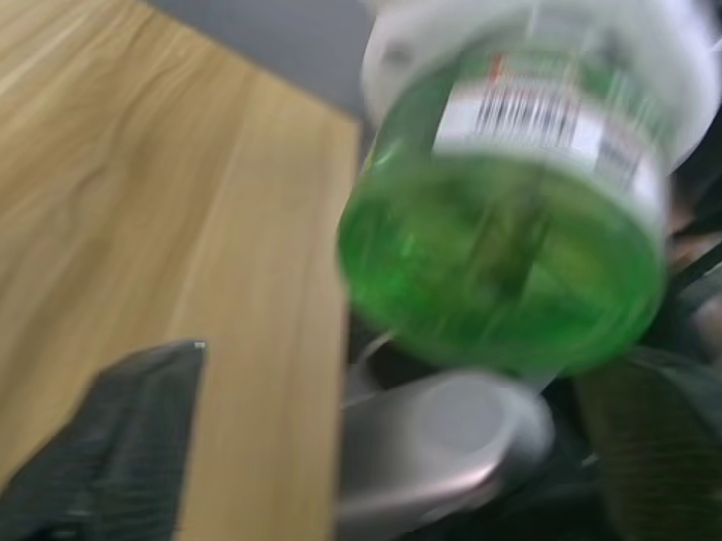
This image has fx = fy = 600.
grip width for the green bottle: 4.4 centimeters
